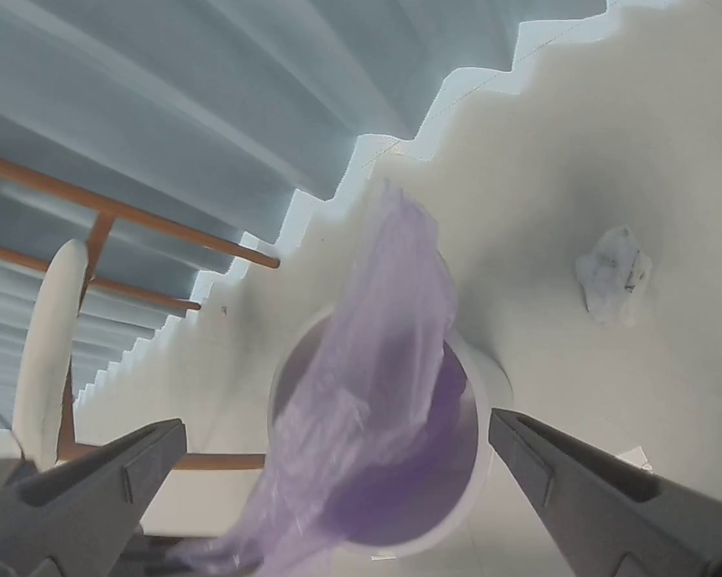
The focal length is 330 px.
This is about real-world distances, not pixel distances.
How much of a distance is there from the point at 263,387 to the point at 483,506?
0.451 metres

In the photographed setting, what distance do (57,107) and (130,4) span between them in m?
0.198

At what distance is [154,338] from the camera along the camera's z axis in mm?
1006

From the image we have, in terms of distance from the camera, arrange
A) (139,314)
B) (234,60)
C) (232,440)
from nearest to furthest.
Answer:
1. (234,60)
2. (232,440)
3. (139,314)

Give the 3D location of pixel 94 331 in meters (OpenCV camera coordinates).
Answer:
(-0.867, 0.157, 0.909)

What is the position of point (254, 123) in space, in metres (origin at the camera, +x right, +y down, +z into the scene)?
(-0.175, -0.272, 0.501)

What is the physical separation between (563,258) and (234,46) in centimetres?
56.1

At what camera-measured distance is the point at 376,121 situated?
573 millimetres

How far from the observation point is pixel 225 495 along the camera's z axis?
619 mm

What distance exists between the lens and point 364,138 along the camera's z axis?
2.133 feet

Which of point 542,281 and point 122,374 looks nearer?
point 542,281

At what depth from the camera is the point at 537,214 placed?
0.457m

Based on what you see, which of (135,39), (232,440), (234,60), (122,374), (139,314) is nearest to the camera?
(135,39)

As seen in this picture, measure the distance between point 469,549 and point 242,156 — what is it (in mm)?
734

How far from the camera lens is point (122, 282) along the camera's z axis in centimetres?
74.6

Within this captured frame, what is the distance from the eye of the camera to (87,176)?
1.421 feet

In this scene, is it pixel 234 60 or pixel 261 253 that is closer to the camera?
pixel 234 60

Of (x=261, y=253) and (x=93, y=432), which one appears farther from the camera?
(x=93, y=432)

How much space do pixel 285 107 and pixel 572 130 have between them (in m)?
0.466

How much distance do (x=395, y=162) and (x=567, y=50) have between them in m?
0.385

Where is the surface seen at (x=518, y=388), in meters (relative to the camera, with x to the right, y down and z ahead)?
(0.213, 0.137, 0.428)

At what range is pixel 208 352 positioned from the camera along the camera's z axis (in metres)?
0.810

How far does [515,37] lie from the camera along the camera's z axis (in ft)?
1.591
